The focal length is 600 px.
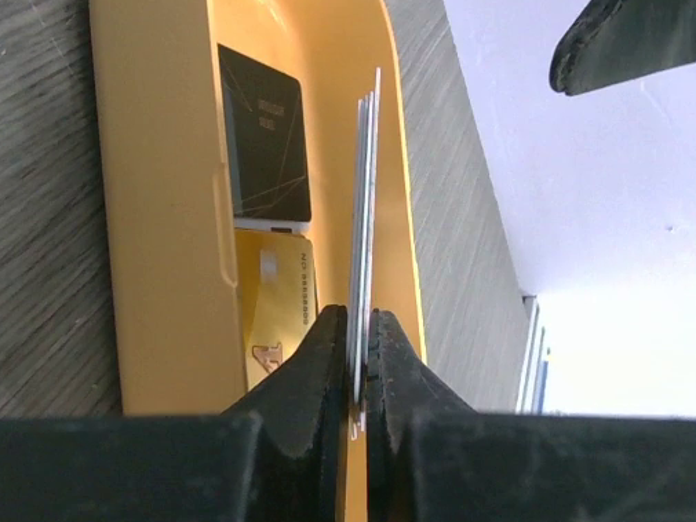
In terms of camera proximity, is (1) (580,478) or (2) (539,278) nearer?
(1) (580,478)

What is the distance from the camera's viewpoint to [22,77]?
13.3 centimetres

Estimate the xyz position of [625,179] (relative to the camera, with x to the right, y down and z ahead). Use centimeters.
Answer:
(22.6, -6.6, 47.7)

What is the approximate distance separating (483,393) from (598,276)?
0.209m

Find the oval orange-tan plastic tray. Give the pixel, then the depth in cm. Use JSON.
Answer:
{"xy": [152, 163], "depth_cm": 13.0}

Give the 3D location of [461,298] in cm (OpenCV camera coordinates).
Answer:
(7.5, 2.4, 39.3)

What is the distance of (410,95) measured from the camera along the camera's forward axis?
1.122 feet

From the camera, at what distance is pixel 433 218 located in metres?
0.359

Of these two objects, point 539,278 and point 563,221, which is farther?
point 539,278

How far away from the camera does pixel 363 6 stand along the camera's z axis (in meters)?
0.203

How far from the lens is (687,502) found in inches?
1.21

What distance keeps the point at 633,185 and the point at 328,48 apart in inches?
13.98

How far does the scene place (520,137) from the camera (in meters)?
0.481

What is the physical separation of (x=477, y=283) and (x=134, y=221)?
330 mm

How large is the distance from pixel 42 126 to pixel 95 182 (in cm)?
1.8

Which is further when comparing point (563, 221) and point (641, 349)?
point (641, 349)

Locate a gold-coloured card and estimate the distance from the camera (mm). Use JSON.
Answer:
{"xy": [276, 307], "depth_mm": 191}

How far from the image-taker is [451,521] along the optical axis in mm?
31

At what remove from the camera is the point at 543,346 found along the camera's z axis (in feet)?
1.989
